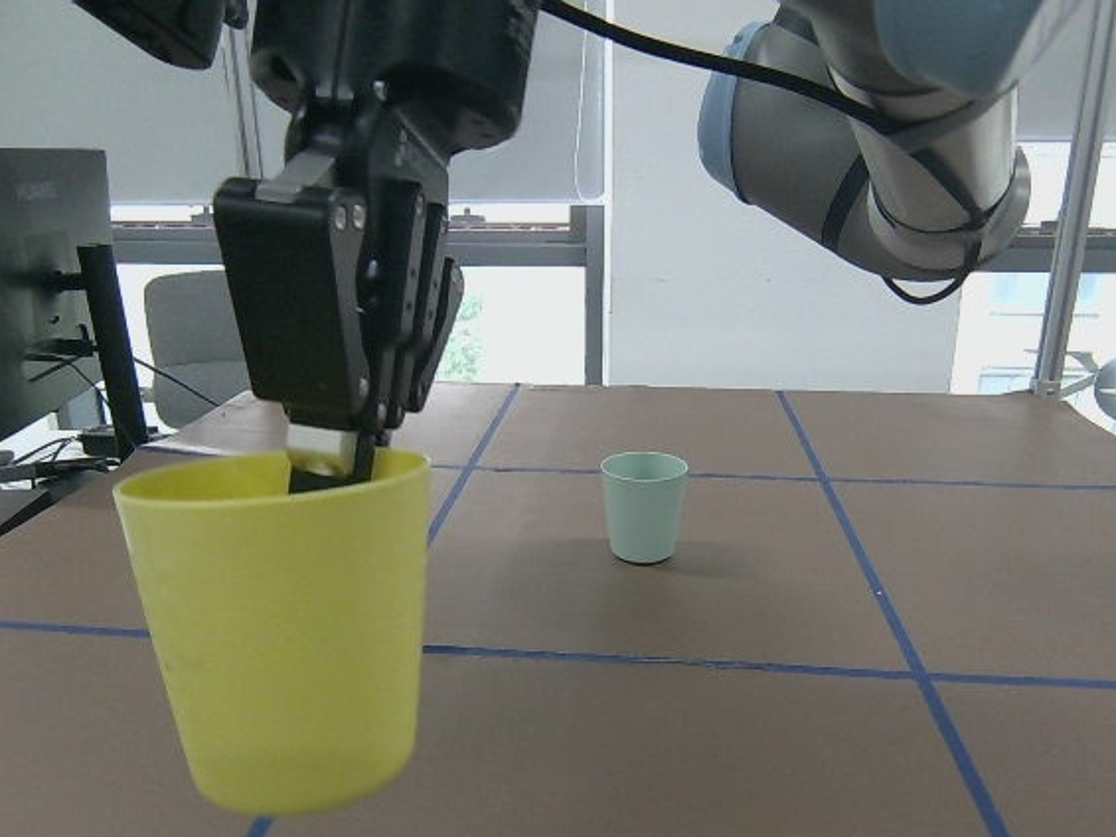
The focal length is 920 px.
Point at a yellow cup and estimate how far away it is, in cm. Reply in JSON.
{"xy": [291, 622], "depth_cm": 24.6}
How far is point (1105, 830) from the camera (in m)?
0.503
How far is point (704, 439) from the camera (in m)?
1.153
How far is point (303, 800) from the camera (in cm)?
26.5
